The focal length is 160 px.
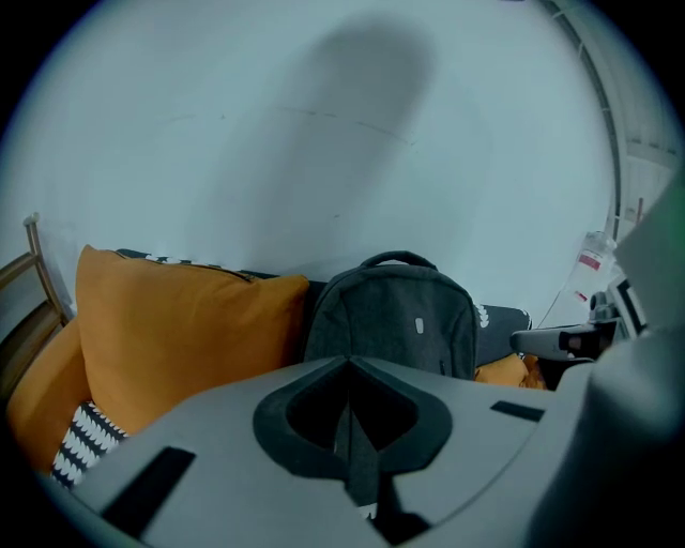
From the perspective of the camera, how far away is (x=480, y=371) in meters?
0.390

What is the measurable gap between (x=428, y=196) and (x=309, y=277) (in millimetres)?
287

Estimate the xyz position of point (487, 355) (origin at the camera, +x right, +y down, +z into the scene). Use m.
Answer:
(0.476, 0.269, 0.402)

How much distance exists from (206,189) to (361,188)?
0.288 m

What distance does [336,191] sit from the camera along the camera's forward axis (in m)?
0.260

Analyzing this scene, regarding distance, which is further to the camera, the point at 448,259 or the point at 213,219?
the point at 448,259

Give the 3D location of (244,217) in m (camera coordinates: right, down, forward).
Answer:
(-0.183, -0.105, 0.259)

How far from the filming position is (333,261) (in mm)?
315

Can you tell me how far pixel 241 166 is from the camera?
219 millimetres

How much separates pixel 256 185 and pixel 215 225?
113 millimetres

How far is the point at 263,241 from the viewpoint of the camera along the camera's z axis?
0.282 m

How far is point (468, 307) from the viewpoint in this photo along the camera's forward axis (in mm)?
247

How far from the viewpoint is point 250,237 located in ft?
0.903

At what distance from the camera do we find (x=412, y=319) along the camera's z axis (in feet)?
0.724

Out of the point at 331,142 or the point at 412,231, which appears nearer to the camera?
the point at 331,142

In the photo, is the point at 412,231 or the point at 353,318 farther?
the point at 412,231

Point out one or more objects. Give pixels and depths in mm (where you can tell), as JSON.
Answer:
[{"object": "dark grey backpack", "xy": [393, 316], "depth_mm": 214}, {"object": "large orange cushion", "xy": [177, 332]}]

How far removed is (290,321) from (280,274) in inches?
5.11
